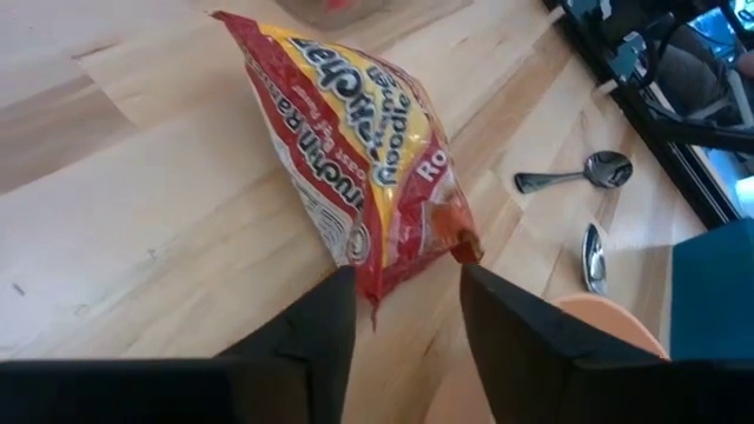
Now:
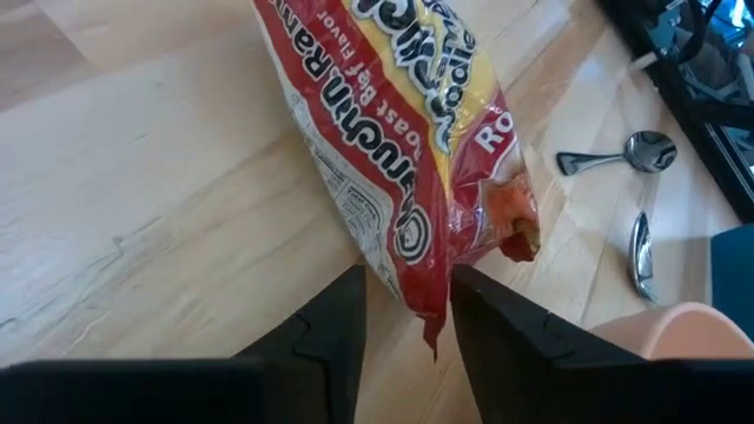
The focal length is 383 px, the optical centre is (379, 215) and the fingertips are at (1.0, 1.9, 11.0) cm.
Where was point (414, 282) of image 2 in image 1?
[359, 276]
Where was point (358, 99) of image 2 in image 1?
[323, 147]
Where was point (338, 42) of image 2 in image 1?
[309, 107]
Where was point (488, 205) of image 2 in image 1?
[432, 221]
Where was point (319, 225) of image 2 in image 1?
[302, 238]
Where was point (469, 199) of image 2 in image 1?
[414, 217]
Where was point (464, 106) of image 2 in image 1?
[405, 148]
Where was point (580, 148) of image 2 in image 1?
[538, 169]
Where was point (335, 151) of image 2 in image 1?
[309, 183]
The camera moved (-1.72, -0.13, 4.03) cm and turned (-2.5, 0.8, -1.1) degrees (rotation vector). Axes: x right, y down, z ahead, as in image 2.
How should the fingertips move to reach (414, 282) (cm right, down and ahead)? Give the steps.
Match in image 1: (359, 276)
Lens distortion: small
Corrected for the turn = (359, 276) rotated by (2.5, -0.8, 1.1) degrees = (353, 259)
Parallax in x = 353 − 414 = -61 px
Pixels from centre = 353 − 379 = -26 px
Depth = (focal length × move right − pixels from centre × move ahead) ÷ parallax = (383 × (-1.72) − (-26) × 4.03) ÷ (-61) = (-658.76 − (-104.78)) ÷ (-61) = -553.98 ÷ (-61) = 9.1 cm
Right of the camera = (x − centre x) × depth ÷ focal length = (414 − 379) × 9.1 ÷ 383 = 0.8 cm
Down from the camera = (y − centre y) × depth ÷ focal length = (282 − 215) × 9.1 ÷ 383 = 1.6 cm
Offset = (right, down, depth) − fingertips = (0.8, 1.6, 9.1) − (1.0, 1.9, 11.0) = (-0.2, -0.3, -1.9) cm
Is that point where the fingertips would close? yes
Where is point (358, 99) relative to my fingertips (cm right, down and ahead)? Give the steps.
Match in image 1: (323, 147)
Lens distortion: small
Corrected for the turn = (323, 147) rotated by (2.5, -0.8, 1.1) degrees = (318, 128)
Parallax in x = 318 − 358 = -40 px
Pixels from centre = 318 − 379 = -61 px
Depth = (focal length × move right − pixels from centre × move ahead) ÷ parallax = (383 × (-1.72) − (-61) × 4.03) ÷ (-40) = (-658.76 − (-245.83)) ÷ (-40) = -412.93 ÷ (-40) = 10.3 cm
Right of the camera = (x − centre x) × depth ÷ focal length = (358 − 379) × 10.3 ÷ 383 = -0.6 cm
Down from the camera = (y − centre y) × depth ÷ focal length = (99 − 215) × 10.3 ÷ 383 = -3.1 cm
Offset = (right, down, depth) − fingertips = (-0.6, -3.1, 10.3) − (1.0, 1.9, 11.0) = (-1.6, -5.0, -0.7) cm
Is that point where the fingertips would close? no
